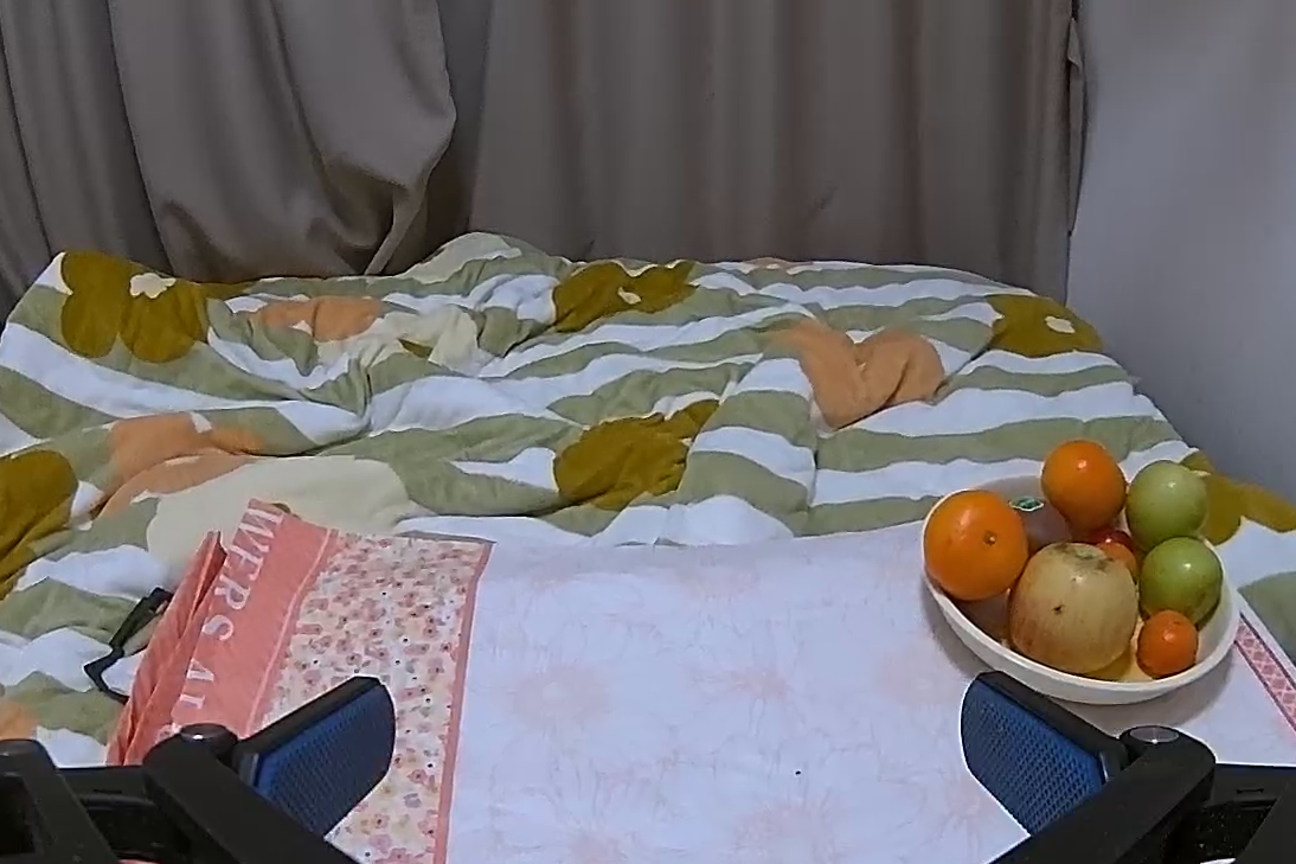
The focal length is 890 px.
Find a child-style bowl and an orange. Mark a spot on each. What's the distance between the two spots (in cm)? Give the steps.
Child-style bowl: at (975, 621), depth ≈ 46.8 cm
Orange: at (975, 546), depth ≈ 43.9 cm
Offset in the image plane ≈ 4.5 cm
Depth offset = 46.8 − 43.9 = 2.9 cm
Total distance = √(offset in the image plane² + depth offset²) = √(4.5² + 2.9²) = 5.4 cm
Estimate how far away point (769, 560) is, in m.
0.54
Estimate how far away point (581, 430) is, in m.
1.00
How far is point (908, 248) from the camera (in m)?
1.64
